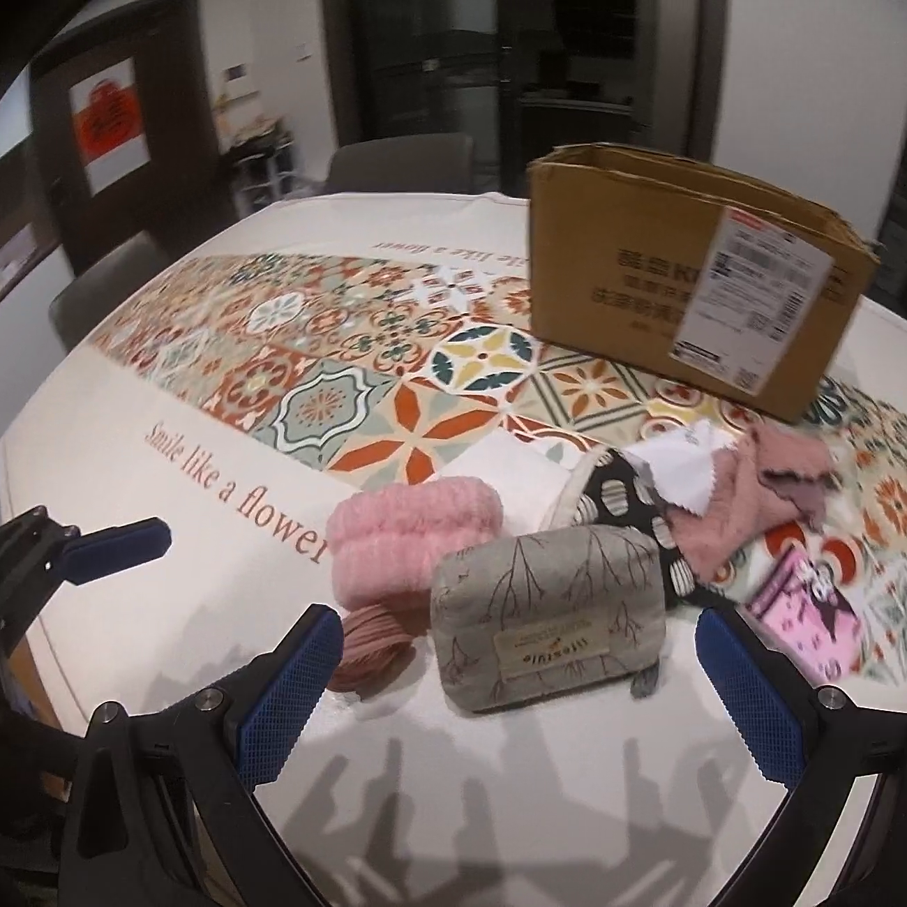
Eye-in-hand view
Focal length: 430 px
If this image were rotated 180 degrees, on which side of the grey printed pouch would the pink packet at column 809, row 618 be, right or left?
left
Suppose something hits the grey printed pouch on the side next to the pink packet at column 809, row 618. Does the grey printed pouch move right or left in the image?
left
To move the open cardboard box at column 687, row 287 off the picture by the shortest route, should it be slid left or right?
right
